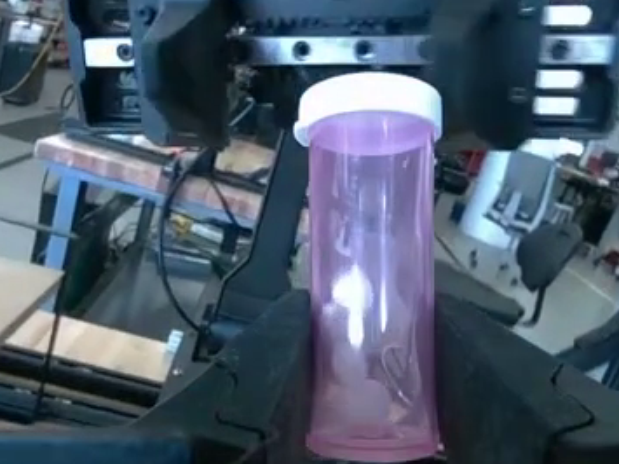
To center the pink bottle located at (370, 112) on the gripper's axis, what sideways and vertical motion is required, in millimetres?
Move the gripper 2 mm to the left and 39 mm up.
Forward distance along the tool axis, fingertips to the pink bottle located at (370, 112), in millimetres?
8 mm from the fingertips.
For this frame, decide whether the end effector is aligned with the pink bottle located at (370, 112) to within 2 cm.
No.
